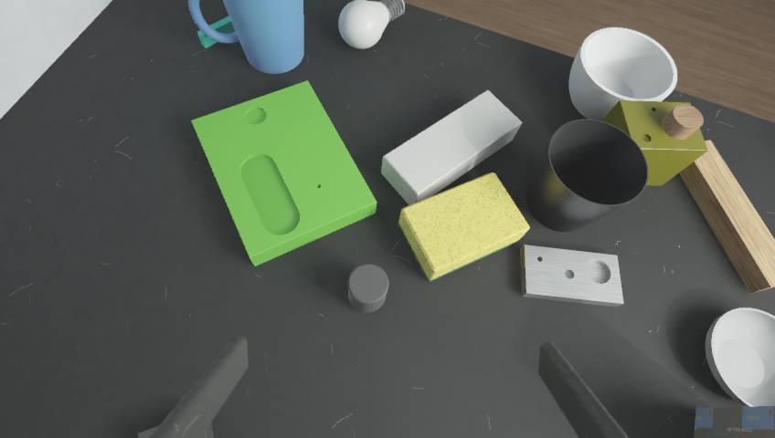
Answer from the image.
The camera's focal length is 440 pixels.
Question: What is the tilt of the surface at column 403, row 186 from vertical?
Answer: 1°

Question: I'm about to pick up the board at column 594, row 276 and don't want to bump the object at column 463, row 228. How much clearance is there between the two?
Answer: 0.7 cm

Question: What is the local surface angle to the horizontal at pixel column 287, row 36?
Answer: 85°

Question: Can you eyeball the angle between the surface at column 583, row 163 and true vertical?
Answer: 8°

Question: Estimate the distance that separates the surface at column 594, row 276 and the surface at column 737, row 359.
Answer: 14.3 cm

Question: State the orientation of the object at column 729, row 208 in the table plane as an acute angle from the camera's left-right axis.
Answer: 76°

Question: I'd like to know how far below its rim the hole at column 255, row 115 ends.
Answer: 0.4 cm

